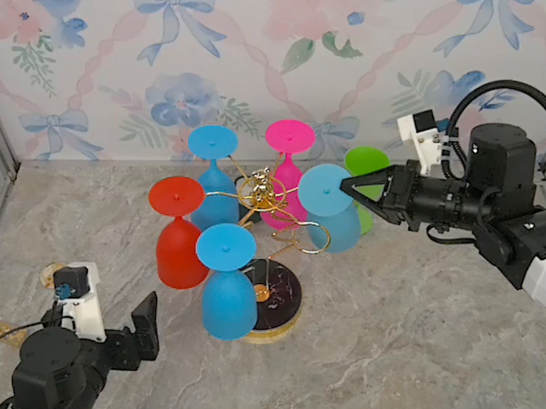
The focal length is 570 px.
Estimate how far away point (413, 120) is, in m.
0.72
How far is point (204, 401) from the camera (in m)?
0.91
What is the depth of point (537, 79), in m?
1.11
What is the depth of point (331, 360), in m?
0.95
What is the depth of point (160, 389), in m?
0.92
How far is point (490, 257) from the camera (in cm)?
60.4
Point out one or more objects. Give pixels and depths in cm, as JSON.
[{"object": "red wine glass", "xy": [176, 197], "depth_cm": 77.3}]
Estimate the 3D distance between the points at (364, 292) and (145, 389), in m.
0.42
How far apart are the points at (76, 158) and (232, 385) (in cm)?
64.0
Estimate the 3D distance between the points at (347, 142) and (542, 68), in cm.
39.7
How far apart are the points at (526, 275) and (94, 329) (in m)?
0.47
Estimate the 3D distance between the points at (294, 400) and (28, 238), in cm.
60.2
